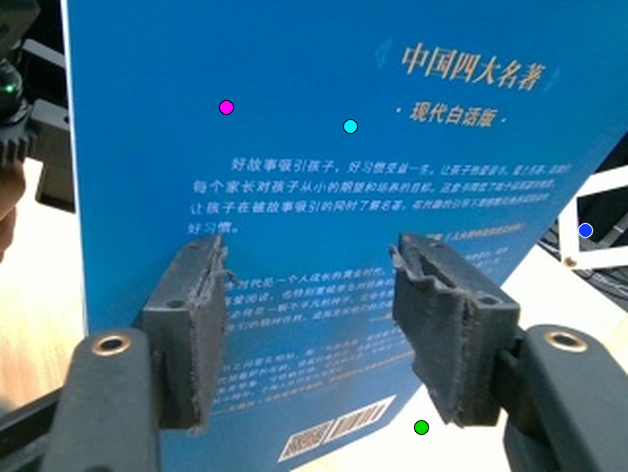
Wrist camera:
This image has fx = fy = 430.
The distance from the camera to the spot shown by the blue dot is 1.938 m.
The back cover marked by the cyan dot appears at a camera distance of 0.107 m.
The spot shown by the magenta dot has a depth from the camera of 0.089 m.
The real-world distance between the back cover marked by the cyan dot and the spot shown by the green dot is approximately 0.230 m.
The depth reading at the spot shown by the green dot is 0.274 m.
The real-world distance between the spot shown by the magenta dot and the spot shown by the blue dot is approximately 2.193 m.
